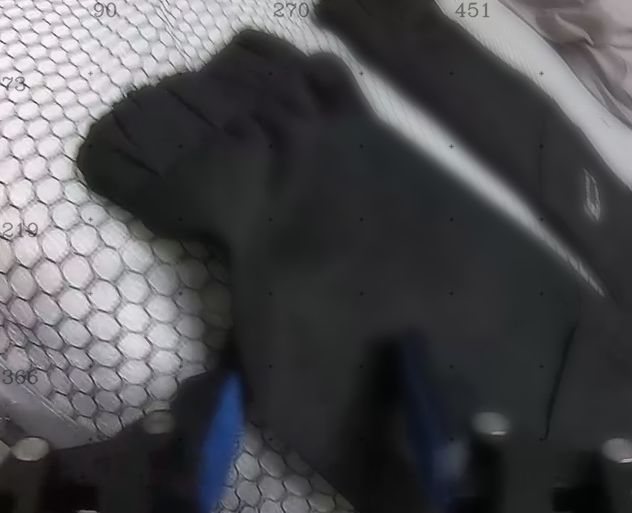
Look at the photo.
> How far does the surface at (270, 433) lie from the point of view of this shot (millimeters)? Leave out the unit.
134
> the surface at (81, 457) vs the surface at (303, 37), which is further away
surface at (303, 37)
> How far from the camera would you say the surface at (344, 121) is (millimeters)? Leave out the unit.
191
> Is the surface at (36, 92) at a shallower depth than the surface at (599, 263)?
Yes
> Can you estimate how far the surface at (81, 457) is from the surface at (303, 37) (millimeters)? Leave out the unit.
264
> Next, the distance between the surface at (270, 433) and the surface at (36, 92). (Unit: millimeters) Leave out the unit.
149
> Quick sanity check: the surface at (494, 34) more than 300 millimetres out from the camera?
Yes
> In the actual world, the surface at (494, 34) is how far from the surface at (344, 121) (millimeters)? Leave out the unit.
404
